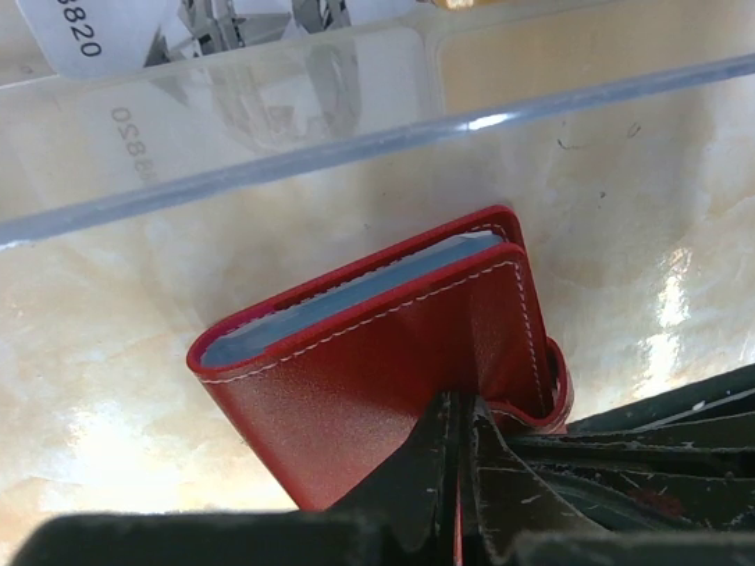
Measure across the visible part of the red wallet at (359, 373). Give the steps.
Real size ≈ 7.1 cm
Edges: (229, 416), (539, 314)
Apparent size = √((539 - 229)² + (416 - 314)²) = 326 px
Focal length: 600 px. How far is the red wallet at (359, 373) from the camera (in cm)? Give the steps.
Distance = focal length · real size / apparent size = 600 · 7.1 / 326 = 13.1 cm
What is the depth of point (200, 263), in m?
0.123
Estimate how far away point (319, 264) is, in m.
0.132
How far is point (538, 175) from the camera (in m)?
0.136
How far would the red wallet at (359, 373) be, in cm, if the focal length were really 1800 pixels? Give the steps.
Distance = focal length · real size / apparent size = 1800 · 7.1 / 326 = 39.2 cm
